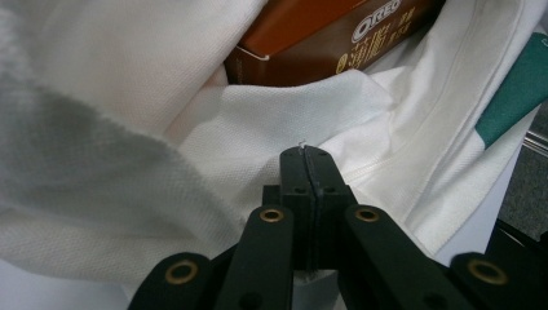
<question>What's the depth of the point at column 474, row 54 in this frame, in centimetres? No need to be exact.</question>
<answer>15 cm.</answer>
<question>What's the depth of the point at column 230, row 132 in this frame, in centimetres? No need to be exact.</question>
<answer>10 cm.</answer>
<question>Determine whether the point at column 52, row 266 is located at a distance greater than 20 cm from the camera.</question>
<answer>No.</answer>
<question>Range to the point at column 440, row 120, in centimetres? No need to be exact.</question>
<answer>13 cm.</answer>
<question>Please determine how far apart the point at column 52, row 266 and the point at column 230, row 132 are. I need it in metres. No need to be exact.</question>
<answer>0.07 m.</answer>
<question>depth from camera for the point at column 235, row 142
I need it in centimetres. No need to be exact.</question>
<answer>10 cm.</answer>
